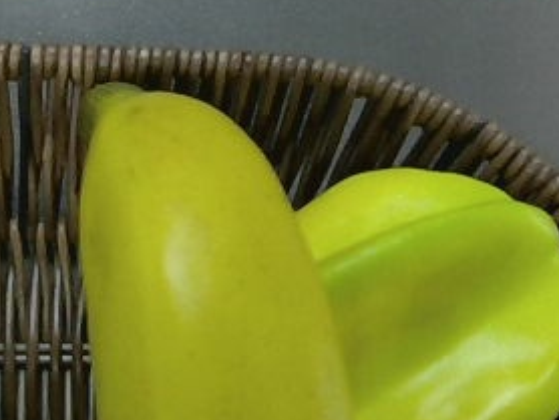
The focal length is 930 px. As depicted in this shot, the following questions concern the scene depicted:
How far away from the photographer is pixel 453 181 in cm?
20.9

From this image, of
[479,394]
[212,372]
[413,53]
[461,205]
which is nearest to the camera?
[212,372]

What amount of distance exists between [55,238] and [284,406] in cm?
11.6

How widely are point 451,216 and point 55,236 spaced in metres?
0.10

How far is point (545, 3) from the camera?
28.1 cm

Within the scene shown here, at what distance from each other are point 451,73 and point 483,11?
0.02m

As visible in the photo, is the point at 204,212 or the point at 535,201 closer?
the point at 204,212

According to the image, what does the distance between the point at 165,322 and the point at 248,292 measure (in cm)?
1.3

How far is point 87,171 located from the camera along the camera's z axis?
0.16 m

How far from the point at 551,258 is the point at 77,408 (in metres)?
0.11

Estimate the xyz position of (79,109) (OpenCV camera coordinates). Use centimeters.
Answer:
(-4.6, -2.3, 21.0)

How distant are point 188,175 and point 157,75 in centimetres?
7.1

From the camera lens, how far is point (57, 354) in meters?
0.22

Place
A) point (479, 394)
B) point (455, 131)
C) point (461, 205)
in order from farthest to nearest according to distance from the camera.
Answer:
point (455, 131) > point (461, 205) > point (479, 394)

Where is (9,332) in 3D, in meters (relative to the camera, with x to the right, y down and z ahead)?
(-0.066, 0.030, 0.223)

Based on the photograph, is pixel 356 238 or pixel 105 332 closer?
pixel 105 332

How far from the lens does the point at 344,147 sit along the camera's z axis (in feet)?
0.76

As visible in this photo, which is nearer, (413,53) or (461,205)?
(461,205)

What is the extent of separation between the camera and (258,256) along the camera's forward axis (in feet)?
0.46

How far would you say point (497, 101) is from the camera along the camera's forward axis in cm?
27.1

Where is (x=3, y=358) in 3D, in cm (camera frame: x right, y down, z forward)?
(-6.7, 3.7, 22.2)

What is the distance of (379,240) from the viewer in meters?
0.18

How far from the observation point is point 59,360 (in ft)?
0.74
